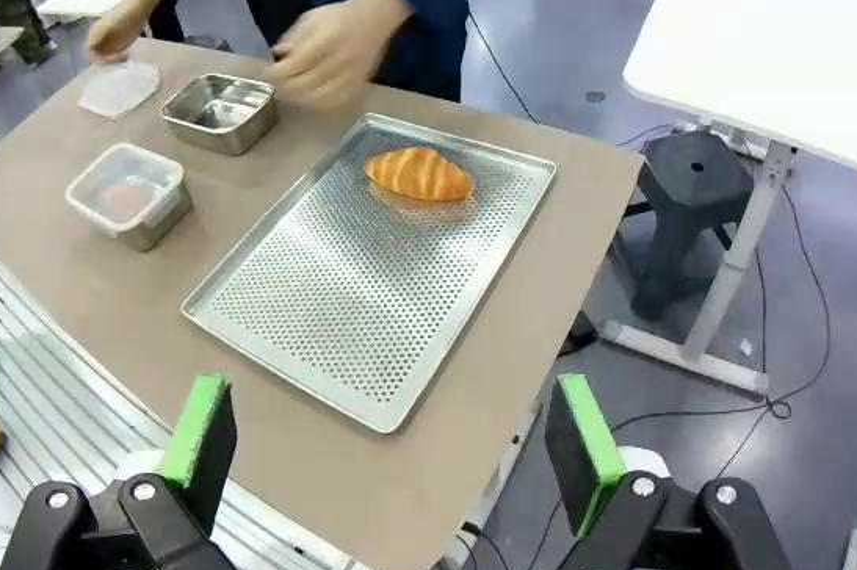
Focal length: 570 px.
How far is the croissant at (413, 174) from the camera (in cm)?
74.3
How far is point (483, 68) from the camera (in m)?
2.48
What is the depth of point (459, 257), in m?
0.65
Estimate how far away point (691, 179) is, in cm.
128.0
